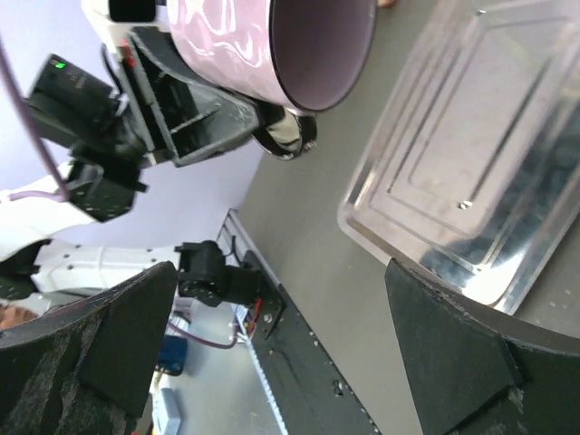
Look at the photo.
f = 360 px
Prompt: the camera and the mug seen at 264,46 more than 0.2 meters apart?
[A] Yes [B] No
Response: B

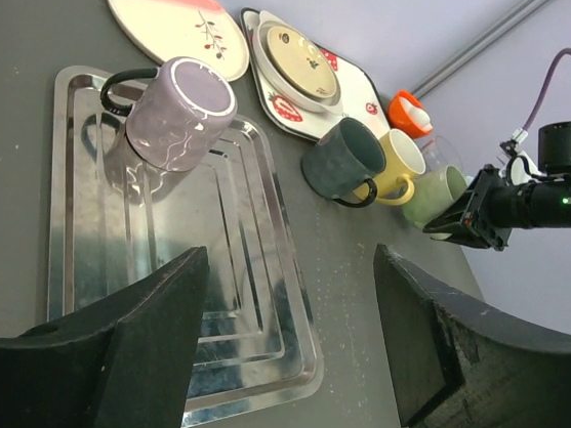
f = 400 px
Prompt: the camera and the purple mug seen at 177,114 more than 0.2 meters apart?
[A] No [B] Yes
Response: B

